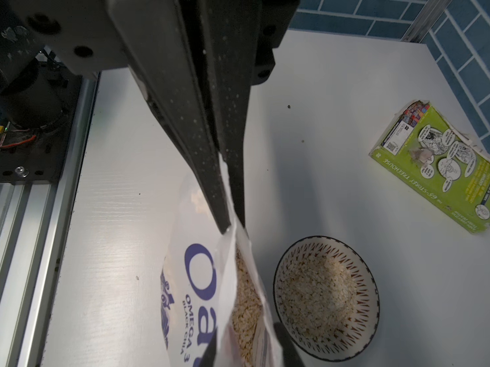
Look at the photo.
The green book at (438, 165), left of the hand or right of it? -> right
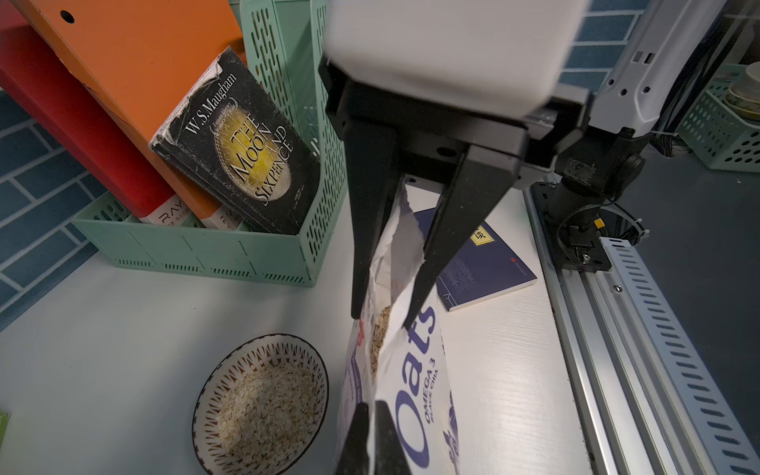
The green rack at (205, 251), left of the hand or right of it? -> left
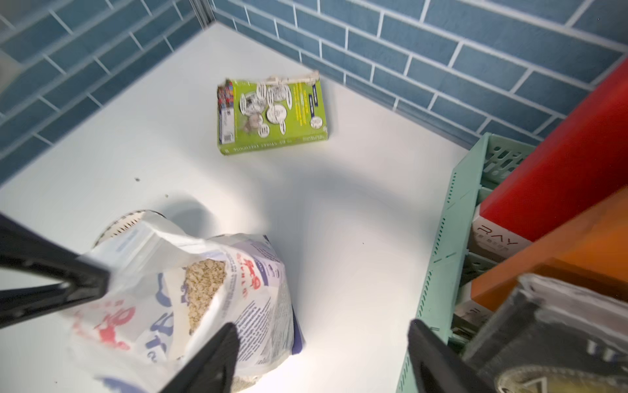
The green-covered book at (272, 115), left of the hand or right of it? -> left
